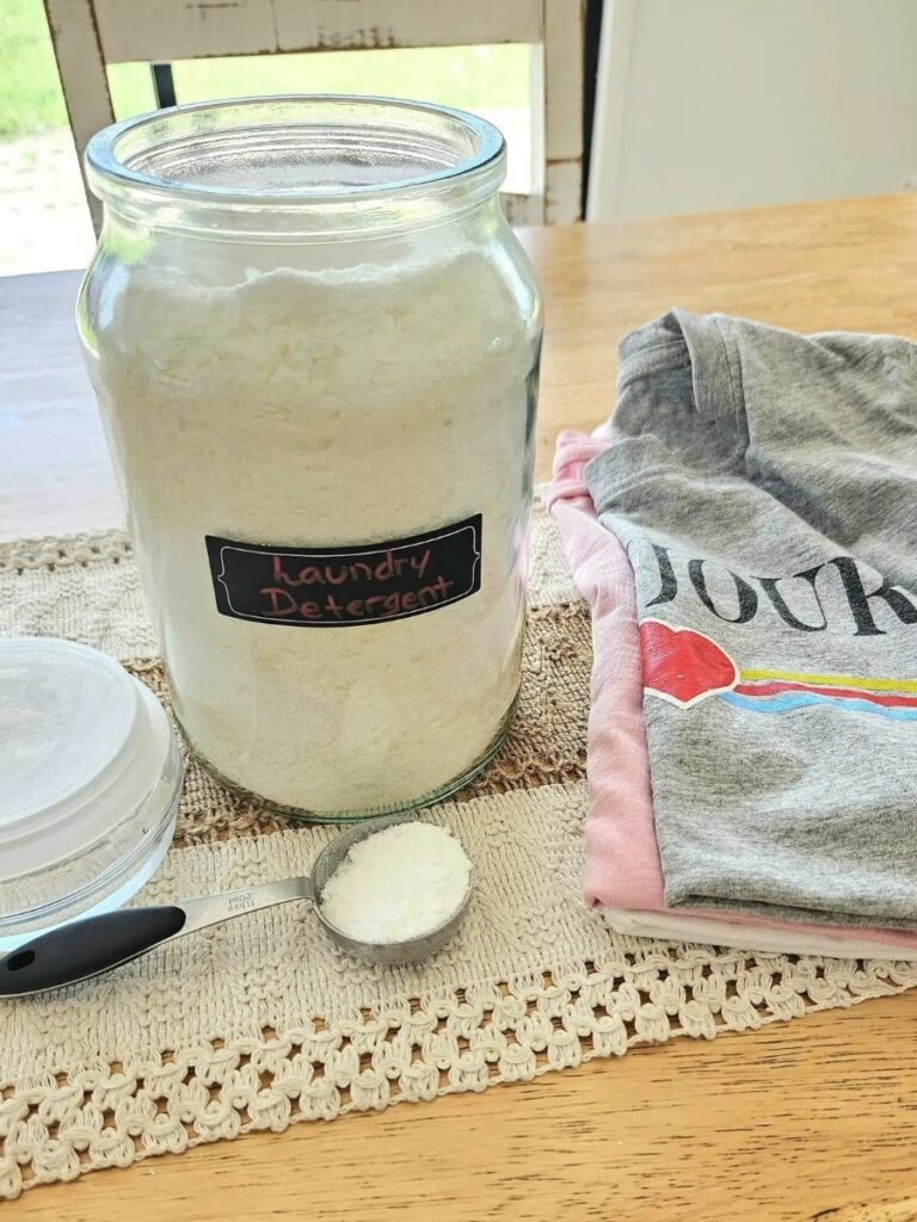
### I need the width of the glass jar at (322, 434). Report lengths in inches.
4.9 inches

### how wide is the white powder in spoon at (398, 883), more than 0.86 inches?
Yes

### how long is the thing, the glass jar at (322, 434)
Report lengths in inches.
8.3 inches

